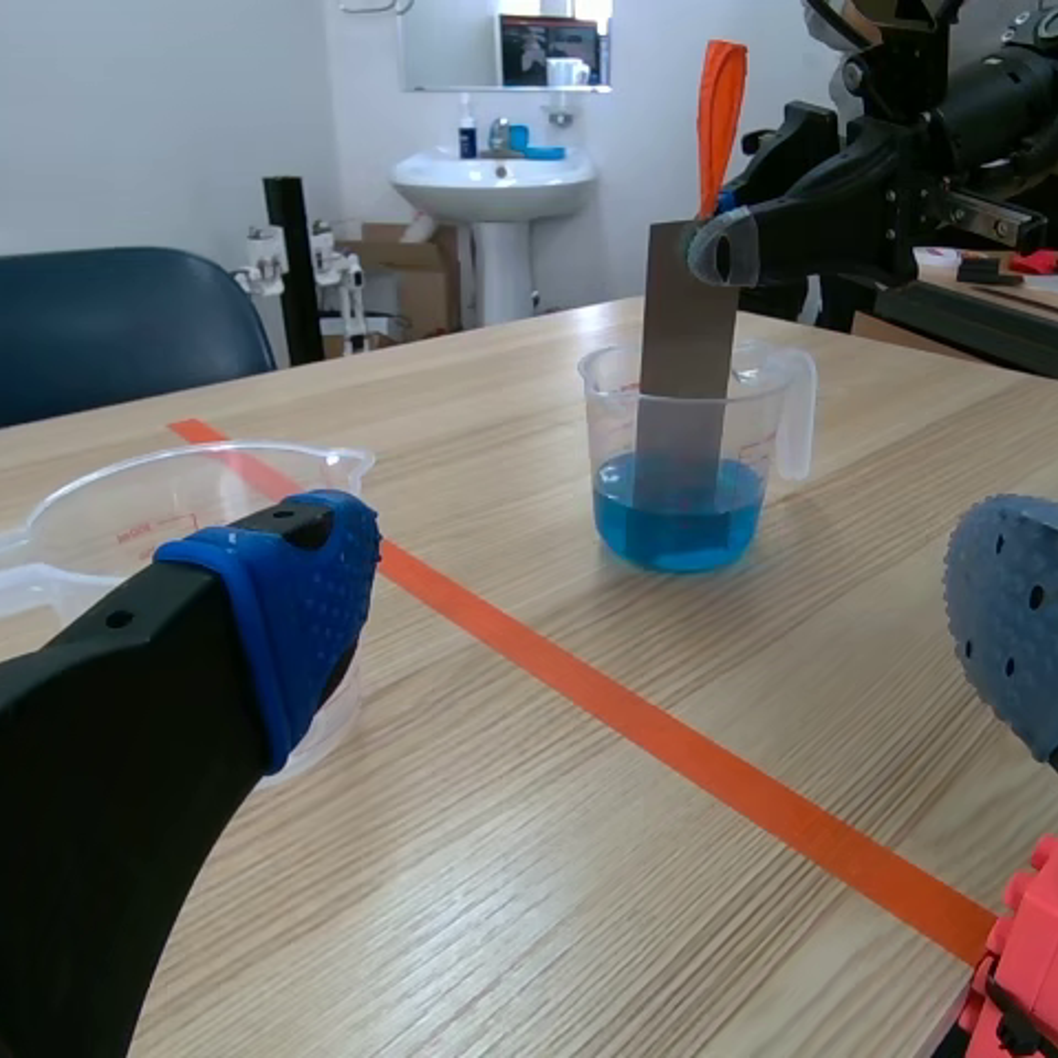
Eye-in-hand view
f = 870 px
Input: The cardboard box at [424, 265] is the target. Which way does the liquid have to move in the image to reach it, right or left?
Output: left
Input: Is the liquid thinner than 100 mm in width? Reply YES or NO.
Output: YES
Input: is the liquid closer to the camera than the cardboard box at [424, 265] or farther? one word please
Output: closer
